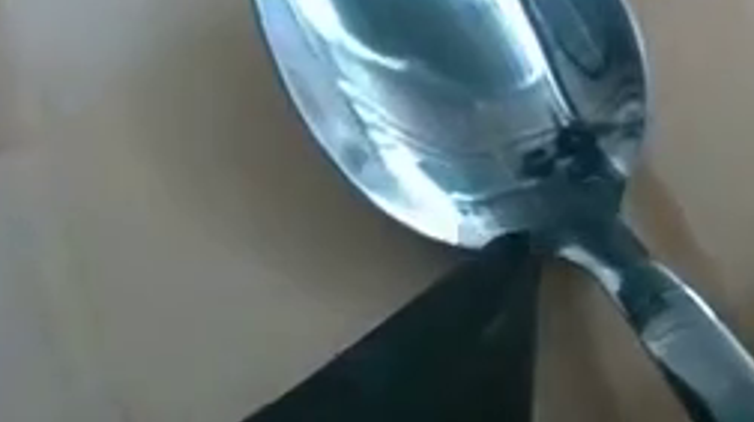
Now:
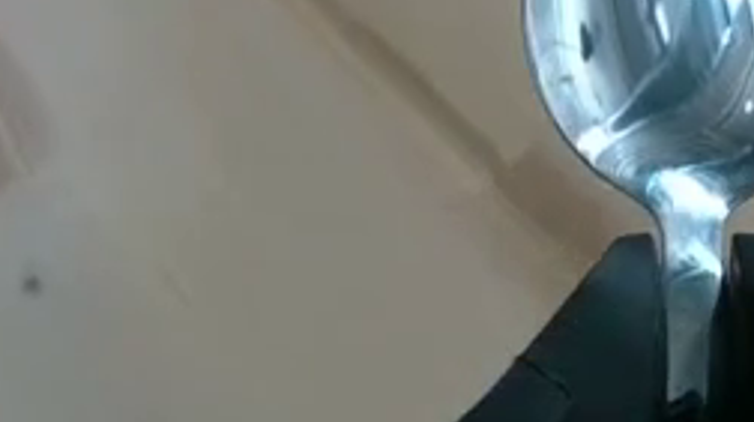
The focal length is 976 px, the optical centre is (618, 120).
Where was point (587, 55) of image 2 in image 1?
moved
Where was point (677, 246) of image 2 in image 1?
moved
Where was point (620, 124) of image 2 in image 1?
moved
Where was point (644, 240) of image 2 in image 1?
on the gripper
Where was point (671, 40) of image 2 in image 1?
moved
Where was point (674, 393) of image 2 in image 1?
on the gripper
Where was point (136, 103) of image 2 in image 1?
out of view
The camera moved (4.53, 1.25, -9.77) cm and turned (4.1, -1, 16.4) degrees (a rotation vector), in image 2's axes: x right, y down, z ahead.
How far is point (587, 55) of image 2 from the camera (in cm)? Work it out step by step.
Same point in image 1: it moved, so can't triangulate
Depth by eye ≈ 11.0 cm
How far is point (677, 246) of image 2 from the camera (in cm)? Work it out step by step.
Same point in image 1: it moved, so can't triangulate
Depth by eye ≈ 10.3 cm
